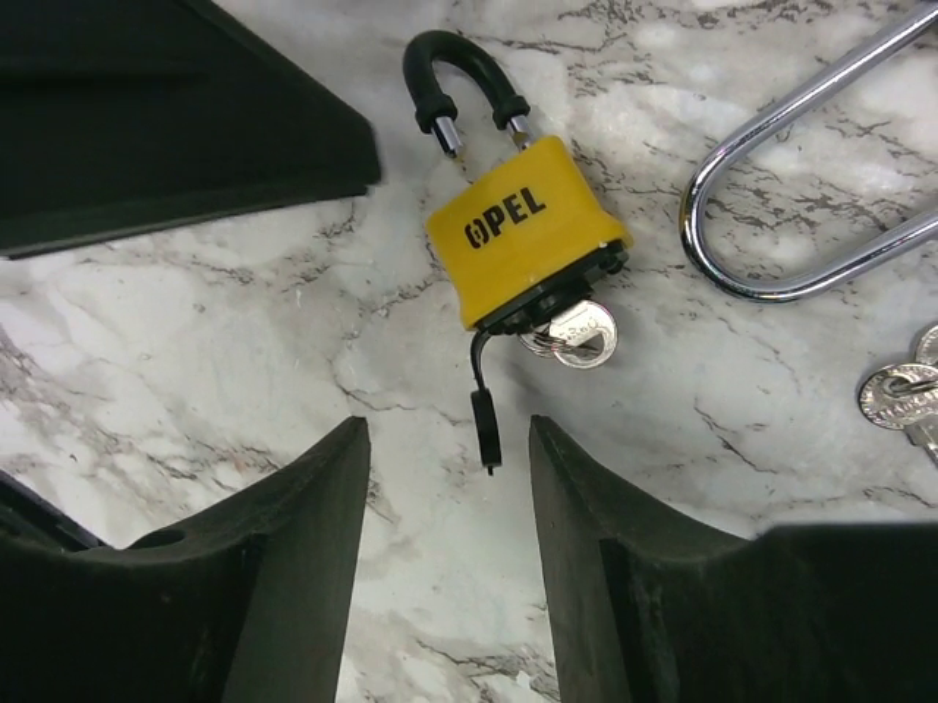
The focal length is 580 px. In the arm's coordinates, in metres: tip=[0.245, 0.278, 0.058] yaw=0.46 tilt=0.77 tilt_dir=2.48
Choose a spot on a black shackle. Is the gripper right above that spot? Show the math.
Black shackle: at (437, 44)
Going straight down, the gripper lands at: (482, 407)
Gap right in the image: about -0.015 m
Gap up in the image: about 0.103 m
Image right, in the arm's axes = (cos(yaw), sin(yaw)) = (cos(0.46), sin(0.46)) = (0.896, 0.444)
Image up, in the arm's axes = (-sin(yaw), cos(yaw)) = (-0.444, 0.896)
Move = gap right * image right + gap up * image up = -0.015 * (0.896, 0.444) + 0.103 * (-0.444, 0.896) = (-0.059, 0.086) m
Goal = tip + move = (0.245, 0.278) + (-0.059, 0.086) = (0.186, 0.364) m
Length of the move = sqrt((-0.059)^2 + 0.086^2) = 0.104 m
Lined up (within 0.02 m)? 0.104 >= 0.02, so no
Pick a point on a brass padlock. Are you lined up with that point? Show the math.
Brass padlock: at (525, 240)
Going straight down, the gripper lands at: (482, 407)
Gap right in the image: about 0.016 m
Gap up in the image: about 0.048 m
Image right, in the arm's axes = (cos(yaw), sin(yaw)) = (cos(0.46), sin(0.46)) = (0.896, 0.444)
Image up, in the arm's axes = (-sin(yaw), cos(yaw)) = (-0.444, 0.896)
Move = gap right * image right + gap up * image up = 0.016 * (0.896, 0.444) + 0.048 * (-0.444, 0.896) = (-0.007, 0.050) m
Goal = tip + move = (0.245, 0.278) + (-0.007, 0.050) = (0.238, 0.328) m
Length of the move = sqrt((-0.007)^2 + 0.050^2) = 0.050 m
Lined up (within 0.02 m)? 0.050 >= 0.02, so no
